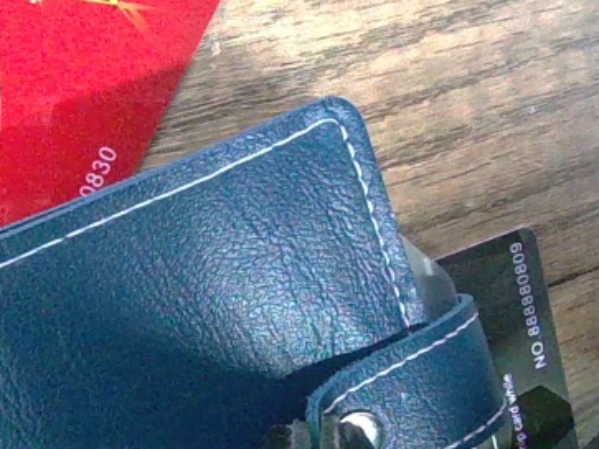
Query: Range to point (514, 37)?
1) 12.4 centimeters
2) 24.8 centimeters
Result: 1) 12.4 centimeters
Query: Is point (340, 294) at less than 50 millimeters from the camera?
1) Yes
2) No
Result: 2) No
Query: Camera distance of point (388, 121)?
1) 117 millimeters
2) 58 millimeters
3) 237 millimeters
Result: 1) 117 millimeters
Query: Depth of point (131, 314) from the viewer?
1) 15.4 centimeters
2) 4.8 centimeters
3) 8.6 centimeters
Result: 3) 8.6 centimeters
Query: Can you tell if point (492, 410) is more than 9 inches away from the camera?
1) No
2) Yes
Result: 1) No
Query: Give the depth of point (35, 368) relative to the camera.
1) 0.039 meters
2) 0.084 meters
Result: 2) 0.084 meters
